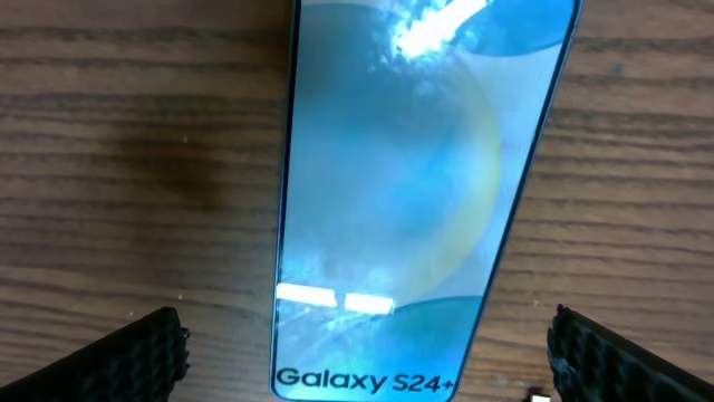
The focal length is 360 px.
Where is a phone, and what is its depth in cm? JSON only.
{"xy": [425, 74], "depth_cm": 9.8}
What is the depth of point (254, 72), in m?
0.104
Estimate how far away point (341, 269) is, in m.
0.121
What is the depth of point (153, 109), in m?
0.105
